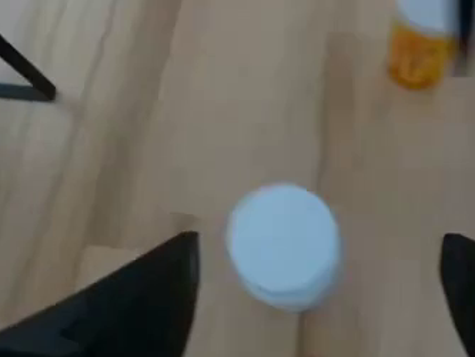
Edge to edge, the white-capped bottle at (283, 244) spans 4 cm.
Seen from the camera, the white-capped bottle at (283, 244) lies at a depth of 18 cm.
